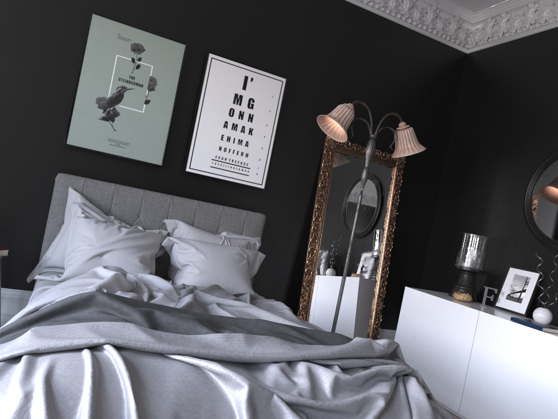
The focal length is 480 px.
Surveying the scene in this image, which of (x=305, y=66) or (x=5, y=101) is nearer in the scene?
(x=5, y=101)

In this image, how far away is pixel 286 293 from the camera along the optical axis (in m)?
4.78

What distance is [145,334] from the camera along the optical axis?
1.97m

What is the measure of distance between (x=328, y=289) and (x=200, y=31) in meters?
2.68

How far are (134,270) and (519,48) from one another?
4.22 meters

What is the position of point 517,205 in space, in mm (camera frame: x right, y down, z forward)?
(2215, -123, 4490)

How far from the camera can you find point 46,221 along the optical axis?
386cm

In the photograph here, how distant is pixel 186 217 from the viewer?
4140mm

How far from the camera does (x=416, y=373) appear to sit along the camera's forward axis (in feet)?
7.46

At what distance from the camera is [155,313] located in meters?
2.16

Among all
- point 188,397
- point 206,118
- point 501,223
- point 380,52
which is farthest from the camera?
point 380,52

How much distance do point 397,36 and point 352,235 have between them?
90.0 inches

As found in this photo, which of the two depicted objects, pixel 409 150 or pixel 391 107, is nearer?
pixel 409 150

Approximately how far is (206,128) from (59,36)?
134cm

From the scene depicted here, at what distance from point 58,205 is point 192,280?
1217mm

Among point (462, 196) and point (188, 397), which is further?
point (462, 196)

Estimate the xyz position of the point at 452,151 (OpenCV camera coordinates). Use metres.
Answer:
(1.93, -0.75, 5.39)

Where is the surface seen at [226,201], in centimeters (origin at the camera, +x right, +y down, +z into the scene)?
(-48, -17, 445)

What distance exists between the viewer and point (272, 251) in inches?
184

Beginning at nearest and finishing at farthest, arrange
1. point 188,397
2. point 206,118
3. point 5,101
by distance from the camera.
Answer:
point 188,397 → point 5,101 → point 206,118

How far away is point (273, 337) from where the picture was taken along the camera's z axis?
227cm

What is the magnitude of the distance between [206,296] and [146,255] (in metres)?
0.71

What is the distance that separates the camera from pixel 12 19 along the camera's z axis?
12.0ft
